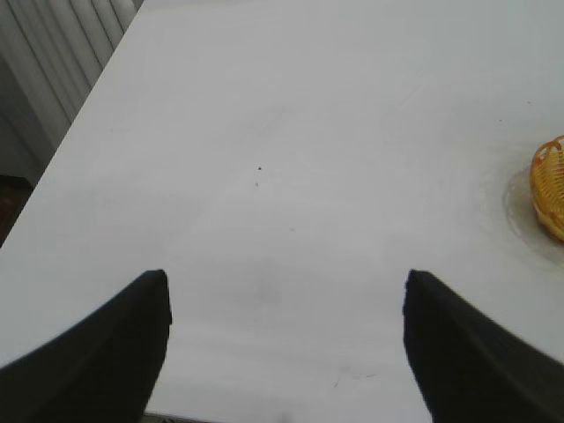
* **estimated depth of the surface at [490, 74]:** 508 millimetres
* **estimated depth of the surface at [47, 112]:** 664 millimetres
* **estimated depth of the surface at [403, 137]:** 448 millimetres
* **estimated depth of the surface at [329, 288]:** 352 millimetres
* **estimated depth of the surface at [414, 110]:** 472 millimetres
